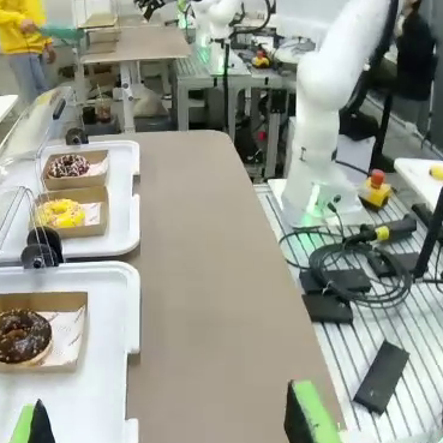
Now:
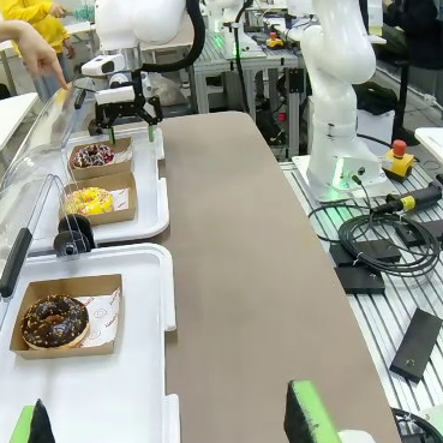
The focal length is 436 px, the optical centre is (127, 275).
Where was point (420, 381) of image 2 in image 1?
[384, 413]
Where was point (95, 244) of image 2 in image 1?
[63, 258]
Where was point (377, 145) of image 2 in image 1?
[355, 173]
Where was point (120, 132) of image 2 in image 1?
[97, 144]
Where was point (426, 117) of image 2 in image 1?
[406, 145]
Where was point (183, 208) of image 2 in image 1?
[154, 226]
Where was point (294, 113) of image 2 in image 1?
[274, 133]
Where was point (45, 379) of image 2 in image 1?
[5, 395]
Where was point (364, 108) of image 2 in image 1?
[345, 133]
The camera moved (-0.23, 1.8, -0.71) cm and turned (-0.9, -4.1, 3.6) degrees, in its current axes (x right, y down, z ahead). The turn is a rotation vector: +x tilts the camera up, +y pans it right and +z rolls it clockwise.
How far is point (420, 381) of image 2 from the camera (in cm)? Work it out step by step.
Match in image 1: (384, 413)
Lens distortion: too large to triangulate
Estimated depth ≈ 57.2 cm
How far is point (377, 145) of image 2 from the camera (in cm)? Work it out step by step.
Match in image 1: (355, 173)
Lens distortion: too large to triangulate
Estimated depth ≈ 115.3 cm
